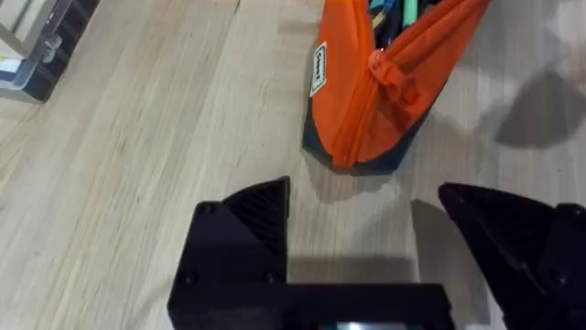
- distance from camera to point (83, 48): 31.6 cm.
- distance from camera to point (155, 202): 26.4 cm.
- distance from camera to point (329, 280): 24.1 cm.
